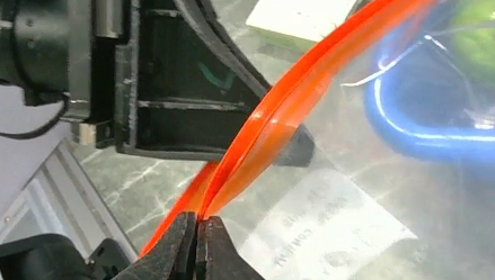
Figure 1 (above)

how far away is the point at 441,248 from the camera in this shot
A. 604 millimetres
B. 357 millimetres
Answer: B
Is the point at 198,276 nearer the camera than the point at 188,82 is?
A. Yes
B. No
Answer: A
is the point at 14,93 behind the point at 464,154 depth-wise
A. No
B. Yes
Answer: B
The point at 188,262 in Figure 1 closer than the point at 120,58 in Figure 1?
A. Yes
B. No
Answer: A
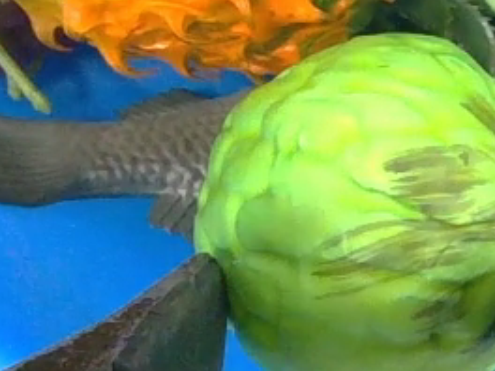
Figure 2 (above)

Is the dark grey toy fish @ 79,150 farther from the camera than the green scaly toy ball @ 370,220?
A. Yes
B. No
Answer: A
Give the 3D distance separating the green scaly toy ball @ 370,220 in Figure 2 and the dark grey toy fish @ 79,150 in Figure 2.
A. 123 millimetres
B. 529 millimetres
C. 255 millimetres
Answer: A
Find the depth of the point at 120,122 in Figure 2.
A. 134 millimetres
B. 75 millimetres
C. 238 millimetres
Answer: C
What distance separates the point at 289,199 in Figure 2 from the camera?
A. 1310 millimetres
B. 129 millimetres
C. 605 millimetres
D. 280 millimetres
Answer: B
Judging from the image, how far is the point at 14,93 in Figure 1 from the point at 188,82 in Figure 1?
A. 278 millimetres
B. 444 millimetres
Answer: B
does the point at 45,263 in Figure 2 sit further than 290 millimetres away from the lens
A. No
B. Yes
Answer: A
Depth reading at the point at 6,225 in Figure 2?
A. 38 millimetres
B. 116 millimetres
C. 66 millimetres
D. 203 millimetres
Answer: D
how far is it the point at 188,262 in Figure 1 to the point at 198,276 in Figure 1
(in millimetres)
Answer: 14 millimetres.
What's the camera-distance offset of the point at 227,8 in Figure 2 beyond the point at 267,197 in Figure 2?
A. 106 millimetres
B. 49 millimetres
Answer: B
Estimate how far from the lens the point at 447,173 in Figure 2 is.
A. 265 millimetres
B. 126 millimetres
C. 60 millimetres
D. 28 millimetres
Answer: B
